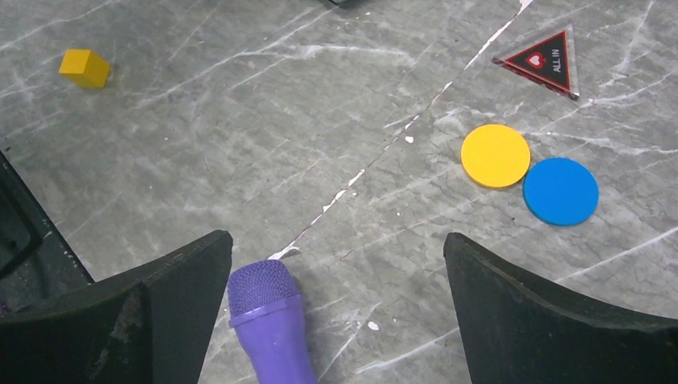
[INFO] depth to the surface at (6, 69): 0.386 meters
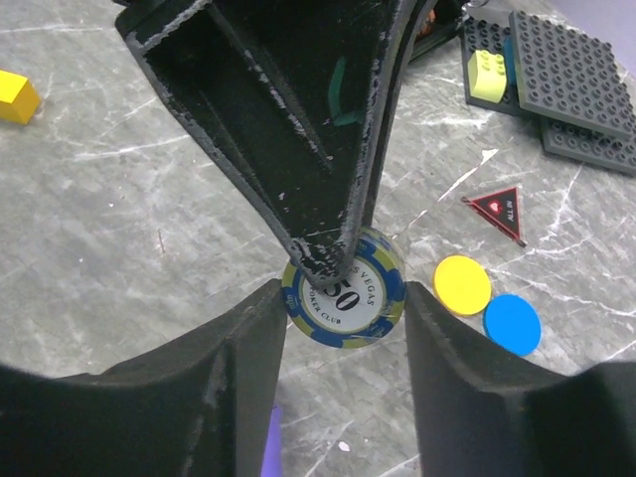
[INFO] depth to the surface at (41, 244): 0.305 meters
